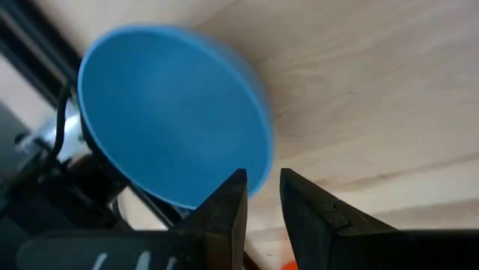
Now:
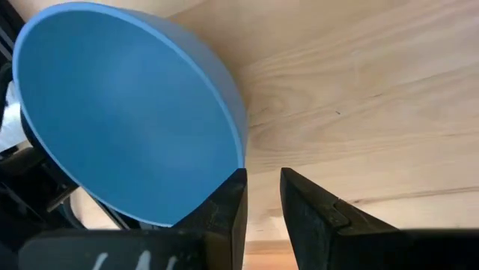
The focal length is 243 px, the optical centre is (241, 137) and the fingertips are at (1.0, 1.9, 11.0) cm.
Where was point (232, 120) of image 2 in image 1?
[262, 113]
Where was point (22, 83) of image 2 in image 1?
[85, 95]
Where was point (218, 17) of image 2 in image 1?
[236, 20]
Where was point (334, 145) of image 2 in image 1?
[352, 125]
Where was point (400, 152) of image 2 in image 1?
[413, 125]
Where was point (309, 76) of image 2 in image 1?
[322, 63]
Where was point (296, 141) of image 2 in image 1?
[318, 124]
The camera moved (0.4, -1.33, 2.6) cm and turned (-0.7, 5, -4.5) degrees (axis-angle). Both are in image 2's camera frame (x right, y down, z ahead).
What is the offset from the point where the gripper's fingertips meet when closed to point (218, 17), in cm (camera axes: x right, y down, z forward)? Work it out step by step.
In image 1: (236, 20)
Lens distortion: small
With the camera's turn undone = (236, 20) rotated by (0.7, -5, 4.5) degrees = (224, 15)
Parallax in x = 224 - 218 = 6 px, too small to triangulate
Depth by eye ~ 16.1 cm
Right of the camera = (x - centre x) * depth / focal length = (218 - 241) * 16.1 / 243 = -1.5 cm
Down from the camera = (y - centre y) * depth / focal length = (17 - 137) * 16.1 / 243 = -8.0 cm
Offset = (right, down, depth) - fingertips = (-1.5, -8.0, 16.1) - (1.0, 1.9, 11.0) = (-2.5, -9.9, 5.1) cm
Between the fingers? no
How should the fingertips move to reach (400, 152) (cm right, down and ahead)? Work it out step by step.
In image 1: (413, 125)
Lens distortion: small
With the camera's turn undone = (413, 125) rotated by (0.7, -5, 4.5) degrees = (384, 135)
Parallax in y = 135 - 152 = -17 px
Pixels from centre = 135 - 137 = -2 px
Depth = (focal length * move down - pixels from centre * move ahead) / parallax = (243 * (-1.33) - (-2) * 2.6) / (-17) = (-323.19 - (-5.2)) / (-17) = -317.99 / (-17) = 18.7 cm
Right of the camera ~ 12.4 cm
Down from the camera ~ 1.2 cm
Offset = (right, down, depth) - fingertips = (12.4, 1.2, 18.7) - (1.0, 1.9, 11.0) = (11.4, -0.7, 7.7) cm
Between the fingers? no
